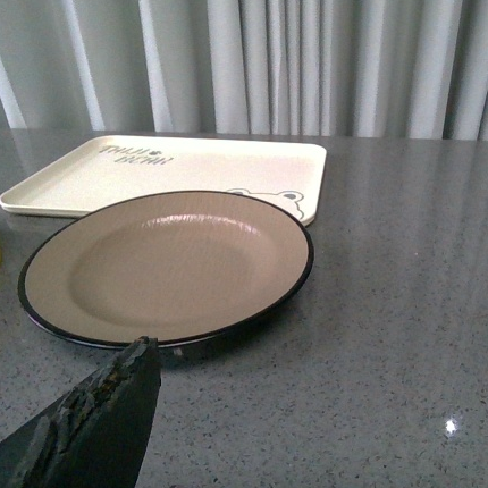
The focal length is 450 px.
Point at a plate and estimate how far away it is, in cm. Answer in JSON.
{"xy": [177, 267], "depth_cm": 39.8}
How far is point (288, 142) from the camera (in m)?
0.745
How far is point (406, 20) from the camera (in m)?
0.705
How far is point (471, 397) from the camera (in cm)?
29.6
